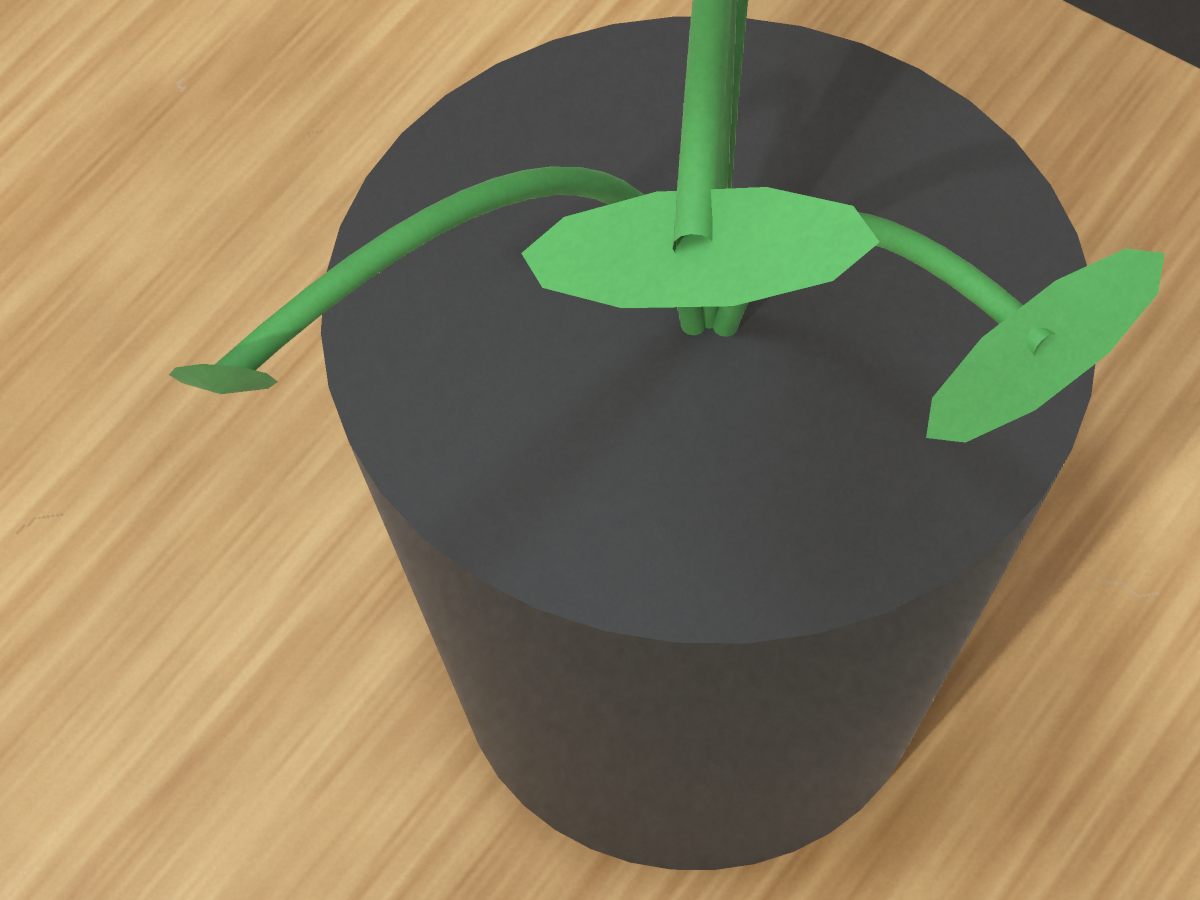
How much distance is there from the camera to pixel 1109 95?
694 mm

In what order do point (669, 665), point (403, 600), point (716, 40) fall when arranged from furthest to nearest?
1. point (403, 600)
2. point (669, 665)
3. point (716, 40)

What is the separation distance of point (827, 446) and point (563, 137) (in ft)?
0.240

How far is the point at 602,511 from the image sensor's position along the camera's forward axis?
0.506m

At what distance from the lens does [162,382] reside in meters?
0.653

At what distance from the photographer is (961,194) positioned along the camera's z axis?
54.0 cm

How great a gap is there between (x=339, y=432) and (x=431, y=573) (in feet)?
0.436

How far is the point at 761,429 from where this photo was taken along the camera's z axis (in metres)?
0.514

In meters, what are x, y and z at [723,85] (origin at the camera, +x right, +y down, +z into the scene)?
(0.012, -0.035, 0.322)

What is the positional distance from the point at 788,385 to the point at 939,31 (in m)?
0.205

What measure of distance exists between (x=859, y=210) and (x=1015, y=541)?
0.200ft

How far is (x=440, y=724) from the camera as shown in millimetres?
611

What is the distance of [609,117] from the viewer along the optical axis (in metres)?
0.548

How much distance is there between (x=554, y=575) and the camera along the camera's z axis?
0.499 metres

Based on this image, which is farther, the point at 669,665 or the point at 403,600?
the point at 403,600

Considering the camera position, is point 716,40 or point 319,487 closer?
point 716,40

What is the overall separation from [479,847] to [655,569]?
114 millimetres

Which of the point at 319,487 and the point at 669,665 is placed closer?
the point at 669,665

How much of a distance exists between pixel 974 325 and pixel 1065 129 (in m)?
0.174

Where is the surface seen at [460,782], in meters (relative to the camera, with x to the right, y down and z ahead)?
(-0.025, 0.060, 0.604)

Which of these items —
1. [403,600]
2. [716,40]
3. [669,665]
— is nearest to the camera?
[716,40]

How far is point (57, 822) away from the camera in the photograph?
59.9 cm

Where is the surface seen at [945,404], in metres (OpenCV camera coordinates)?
(0.046, -0.006, 0.443)
